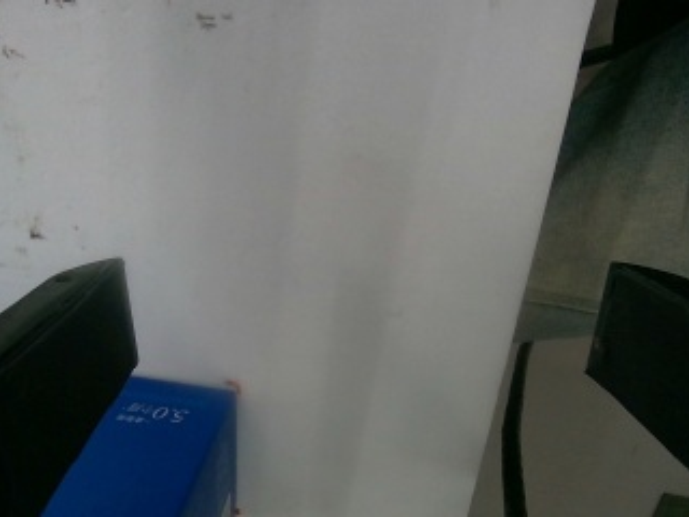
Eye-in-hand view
Q1. Report the depth value at the surface at (651, 166).
A: 14.8 centimeters
B: 32.5 centimeters
A1. B

Q2. What's the distance to the surface at (588, 283) from the camera position?
A: 33.8 centimeters
B: 16.2 centimeters
C: 147.2 centimeters
D: 70.6 centimeters
A2. A

Q3. Can you tell how far the surface at (685, 106) is from the camera?
A: 46.3 centimeters
B: 15.2 centimeters
C: 22.0 centimeters
D: 31.9 centimeters
A3. D

Q4. Quick one: depth of the surface at (162, 134)?
A: 72.4 centimeters
B: 32.2 centimeters
C: 48.3 centimeters
D: 21.5 centimeters
A4. D

Q5. Where along the depth axis is the surface at (184, 218), counting from the camera?
A: 11.2 centimeters
B: 5.5 centimeters
C: 22.8 centimeters
A5. C

Q6. How far apart are the surface at (41, 113) and the surface at (651, 166) in real space, point to point?
A: 21.6 centimeters
B: 36.9 centimeters
C: 62.9 centimeters
D: 107.4 centimeters
A6. B

Q7. The surface at (41, 113) — depth?
A: 21.4 centimeters
B: 11.3 centimeters
A7. A

Q8. i need the depth for the surface at (461, 362)
A: 24.4 centimeters
B: 65.7 centimeters
C: 40.1 centimeters
D: 14.9 centimeters
A8. A

